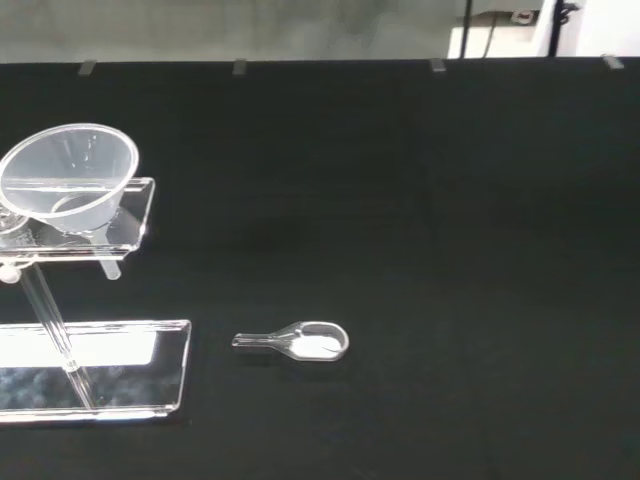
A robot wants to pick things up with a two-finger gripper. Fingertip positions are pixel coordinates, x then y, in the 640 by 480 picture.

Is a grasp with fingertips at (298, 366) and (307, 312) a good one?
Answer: Yes

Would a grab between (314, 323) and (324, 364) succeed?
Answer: Yes

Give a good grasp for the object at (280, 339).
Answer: [[307, 357], [317, 317]]

